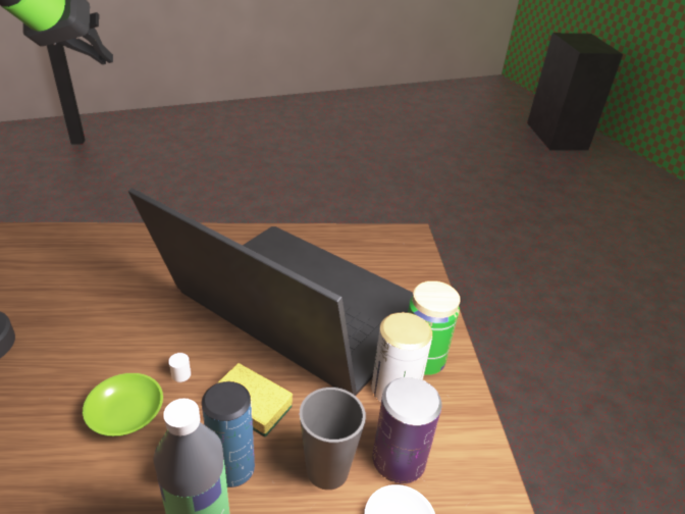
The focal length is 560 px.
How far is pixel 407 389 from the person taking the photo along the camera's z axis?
2.092 ft

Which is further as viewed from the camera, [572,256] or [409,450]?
[572,256]

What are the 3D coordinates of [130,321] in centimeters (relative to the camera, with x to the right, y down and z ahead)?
(-33.2, 10.2, 86.1)

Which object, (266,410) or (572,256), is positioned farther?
(572,256)

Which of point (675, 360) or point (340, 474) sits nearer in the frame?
point (340, 474)

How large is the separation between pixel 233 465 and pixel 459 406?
321mm

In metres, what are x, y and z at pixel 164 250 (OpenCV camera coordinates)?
(-0.268, -0.010, 0.830)

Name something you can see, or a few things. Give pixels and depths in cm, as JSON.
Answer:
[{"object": "bottle", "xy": [190, 464], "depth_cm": 50.0}, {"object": "laptop", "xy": [280, 293], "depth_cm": 67.6}, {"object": "can", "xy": [231, 427], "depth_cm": 58.5}]

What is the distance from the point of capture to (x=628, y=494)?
1619mm

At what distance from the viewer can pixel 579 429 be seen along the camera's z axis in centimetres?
178.3

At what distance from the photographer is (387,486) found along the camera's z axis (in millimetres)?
648

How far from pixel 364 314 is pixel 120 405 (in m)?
0.383

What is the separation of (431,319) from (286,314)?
0.632 ft

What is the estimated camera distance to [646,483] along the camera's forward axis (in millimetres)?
1650

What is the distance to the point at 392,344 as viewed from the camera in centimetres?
69.7

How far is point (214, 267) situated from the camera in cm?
75.3

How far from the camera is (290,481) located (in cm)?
66.7

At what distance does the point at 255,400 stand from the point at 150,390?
0.148 m
